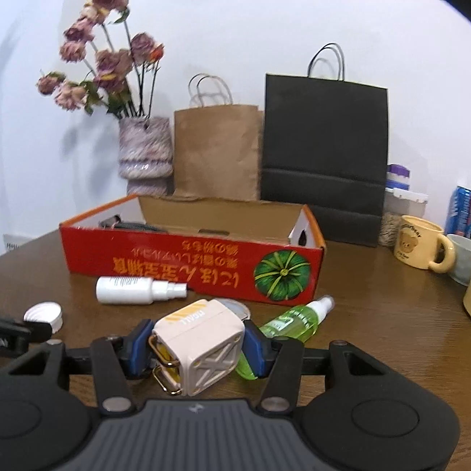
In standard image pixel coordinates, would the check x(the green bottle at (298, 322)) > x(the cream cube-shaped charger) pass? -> Yes.
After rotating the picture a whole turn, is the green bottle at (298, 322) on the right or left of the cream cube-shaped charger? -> Right.
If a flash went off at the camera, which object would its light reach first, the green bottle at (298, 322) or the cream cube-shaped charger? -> The cream cube-shaped charger.
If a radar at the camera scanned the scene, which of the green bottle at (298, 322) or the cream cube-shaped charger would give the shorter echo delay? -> The cream cube-shaped charger.
